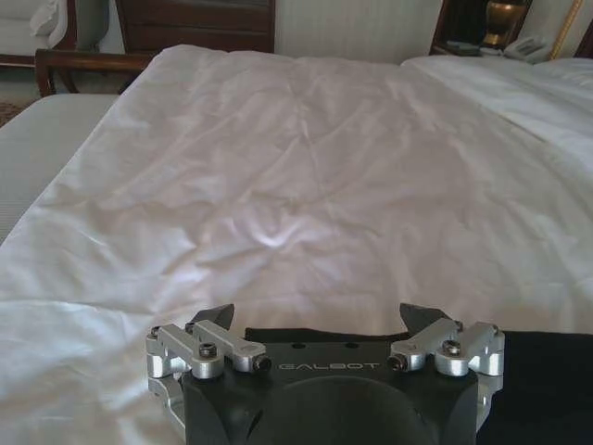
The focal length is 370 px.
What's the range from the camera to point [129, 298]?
~43.8 cm
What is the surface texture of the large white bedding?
The white bedding appears wrinkled, with soft creases across its surface.
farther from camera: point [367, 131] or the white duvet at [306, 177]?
point [367, 131]
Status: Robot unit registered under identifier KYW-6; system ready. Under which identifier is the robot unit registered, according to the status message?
The robot unit is registered under the identifier KYW-6.
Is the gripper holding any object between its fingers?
No, the gripper's fingers are open and no object is held between them.
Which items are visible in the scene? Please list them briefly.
Bed with white bedding, wooden furniture, telephone, lamp base, dark cloth, gripper.
